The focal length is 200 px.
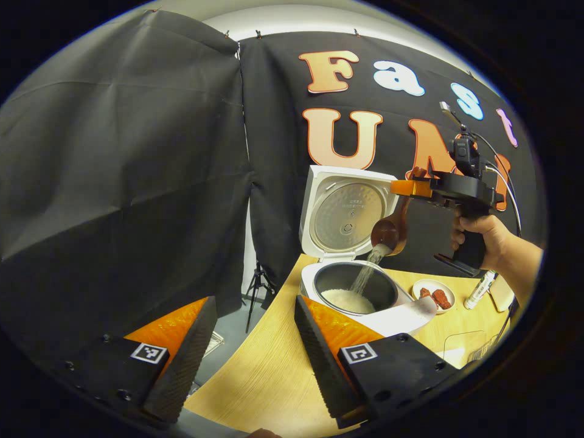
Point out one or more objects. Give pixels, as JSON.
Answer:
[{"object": "table", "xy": [260, 377]}]

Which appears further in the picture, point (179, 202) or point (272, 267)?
point (272, 267)

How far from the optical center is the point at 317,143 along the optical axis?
789mm

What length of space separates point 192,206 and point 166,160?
198 mm

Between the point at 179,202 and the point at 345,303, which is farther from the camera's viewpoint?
the point at 179,202

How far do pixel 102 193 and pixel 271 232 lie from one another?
2.645 ft

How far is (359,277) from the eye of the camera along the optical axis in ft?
1.571

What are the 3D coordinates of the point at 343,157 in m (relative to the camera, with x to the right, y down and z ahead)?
(0.224, -0.288, 0.760)

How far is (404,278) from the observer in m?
0.654

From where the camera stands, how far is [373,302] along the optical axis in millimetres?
439

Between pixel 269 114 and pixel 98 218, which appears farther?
pixel 269 114

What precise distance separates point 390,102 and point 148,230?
3.274 ft

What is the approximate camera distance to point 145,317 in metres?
0.376

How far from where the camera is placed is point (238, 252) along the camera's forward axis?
0.995 meters

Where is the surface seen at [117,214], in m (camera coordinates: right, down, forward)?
(-0.387, -0.015, 0.308)

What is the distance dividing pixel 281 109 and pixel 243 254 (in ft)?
2.947

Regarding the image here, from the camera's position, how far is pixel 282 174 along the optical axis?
35.66 inches

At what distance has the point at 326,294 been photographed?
47.2 centimetres
